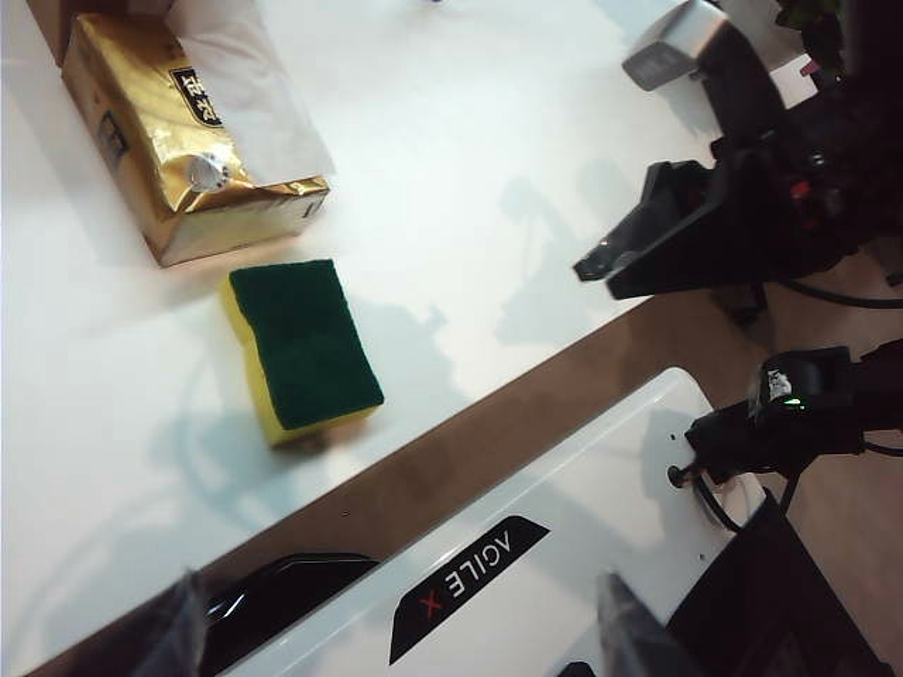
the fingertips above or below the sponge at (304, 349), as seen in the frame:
below
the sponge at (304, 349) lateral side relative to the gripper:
left
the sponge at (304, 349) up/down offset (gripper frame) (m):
0.114 down
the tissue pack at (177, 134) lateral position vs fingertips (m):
0.153 to the left
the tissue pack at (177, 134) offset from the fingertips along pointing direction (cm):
30.2
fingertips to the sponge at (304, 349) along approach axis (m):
0.273
